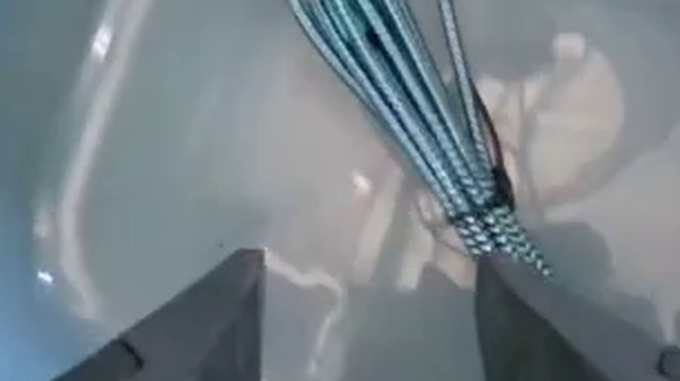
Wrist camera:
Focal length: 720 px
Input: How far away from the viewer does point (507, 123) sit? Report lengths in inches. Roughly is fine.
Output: Its depth is about 7 inches.
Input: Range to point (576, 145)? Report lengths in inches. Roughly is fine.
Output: The depth is 7 inches.
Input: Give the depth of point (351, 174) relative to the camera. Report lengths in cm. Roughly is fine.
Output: 20 centimetres or so.
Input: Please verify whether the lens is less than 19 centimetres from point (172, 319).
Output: yes
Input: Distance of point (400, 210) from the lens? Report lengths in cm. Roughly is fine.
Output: The depth is 19 centimetres.
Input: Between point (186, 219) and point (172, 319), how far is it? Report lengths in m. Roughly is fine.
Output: 0.13 metres or so.
